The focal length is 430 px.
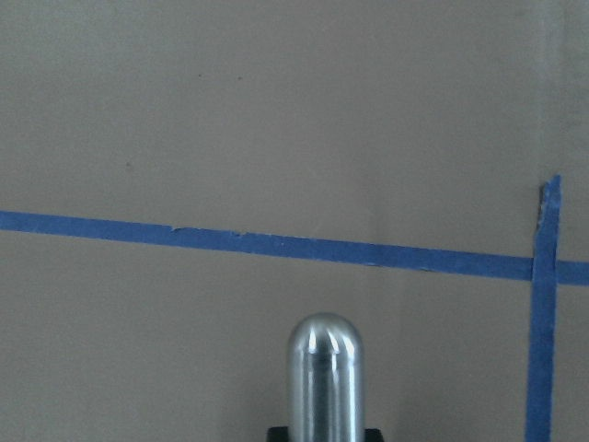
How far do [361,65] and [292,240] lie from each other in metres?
0.089

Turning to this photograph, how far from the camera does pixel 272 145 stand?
206 millimetres

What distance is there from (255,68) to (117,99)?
74mm

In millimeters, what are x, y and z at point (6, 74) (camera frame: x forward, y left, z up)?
(235, 159, 83)

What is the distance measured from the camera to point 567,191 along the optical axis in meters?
0.182

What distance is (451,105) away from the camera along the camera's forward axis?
0.195 meters

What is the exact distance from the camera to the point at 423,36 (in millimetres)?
201

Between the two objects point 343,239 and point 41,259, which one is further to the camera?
point 41,259

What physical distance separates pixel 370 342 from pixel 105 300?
128 millimetres

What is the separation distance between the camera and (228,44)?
0.216 metres

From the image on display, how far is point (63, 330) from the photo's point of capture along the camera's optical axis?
21.0 centimetres

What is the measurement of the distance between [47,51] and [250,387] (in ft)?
0.681

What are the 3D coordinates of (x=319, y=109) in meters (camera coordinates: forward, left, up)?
(0.204, -0.012, 0.055)

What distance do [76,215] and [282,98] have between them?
11.9 centimetres

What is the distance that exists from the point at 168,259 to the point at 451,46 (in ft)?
0.546

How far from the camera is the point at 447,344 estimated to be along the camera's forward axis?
18.2 centimetres

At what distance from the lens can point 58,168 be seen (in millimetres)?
222

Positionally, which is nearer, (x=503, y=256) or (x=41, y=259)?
(x=503, y=256)

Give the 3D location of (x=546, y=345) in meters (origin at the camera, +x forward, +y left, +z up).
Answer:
(0.176, -0.103, -0.050)

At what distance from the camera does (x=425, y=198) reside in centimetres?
19.1
